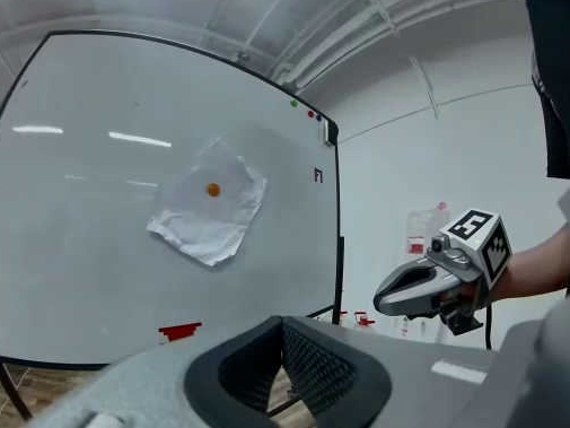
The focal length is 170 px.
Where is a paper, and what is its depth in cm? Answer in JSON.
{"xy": [207, 220], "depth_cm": 39.7}
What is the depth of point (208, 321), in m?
0.401
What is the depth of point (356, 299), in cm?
134.9
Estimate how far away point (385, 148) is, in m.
1.246
